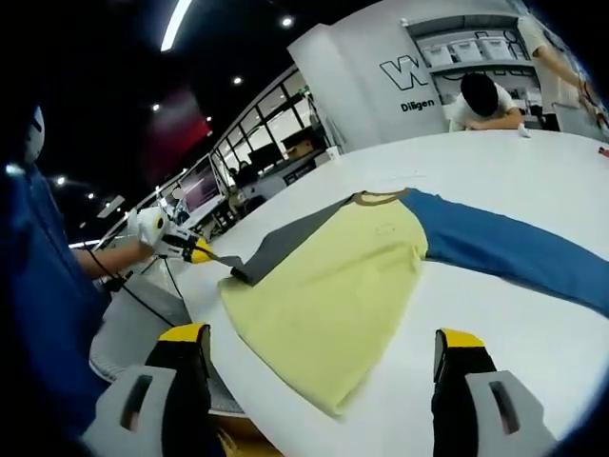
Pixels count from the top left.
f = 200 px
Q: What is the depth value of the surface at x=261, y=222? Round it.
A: 28 inches
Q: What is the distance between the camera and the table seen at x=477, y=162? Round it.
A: 15 inches
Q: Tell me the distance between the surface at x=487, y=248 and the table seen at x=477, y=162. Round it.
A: 15 inches
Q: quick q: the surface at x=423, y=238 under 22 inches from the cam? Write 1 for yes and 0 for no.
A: 1
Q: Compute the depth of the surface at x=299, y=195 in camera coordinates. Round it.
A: 32 inches
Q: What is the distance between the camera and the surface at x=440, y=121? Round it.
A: 75 inches
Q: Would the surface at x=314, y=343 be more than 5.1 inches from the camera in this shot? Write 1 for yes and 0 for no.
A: 1
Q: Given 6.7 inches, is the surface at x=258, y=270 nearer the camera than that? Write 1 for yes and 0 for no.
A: 0
